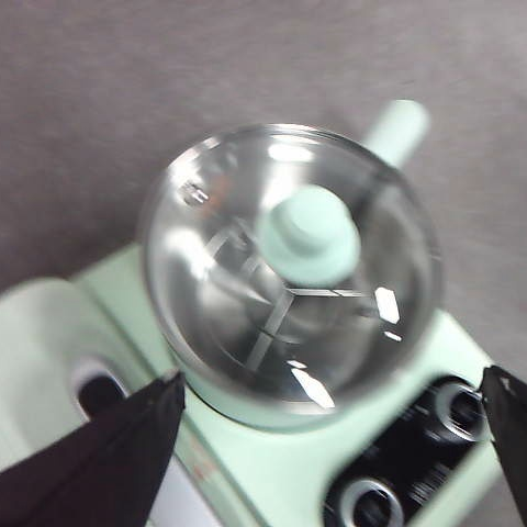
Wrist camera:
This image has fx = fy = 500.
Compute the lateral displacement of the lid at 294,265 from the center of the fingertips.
19 mm to the left

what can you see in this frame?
A pale green pot with a clear lid, a mint green appliance with a black control panel, dark gripper fingers and a grey-brown surface.

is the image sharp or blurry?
Blurry, looks like motion blur

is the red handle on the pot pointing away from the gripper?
The pot's handle does point away from the gripper, but it's pale mint green, not red.

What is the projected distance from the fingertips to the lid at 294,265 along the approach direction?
111 mm

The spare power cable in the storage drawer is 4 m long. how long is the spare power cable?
The spare power cable is 4 m long.

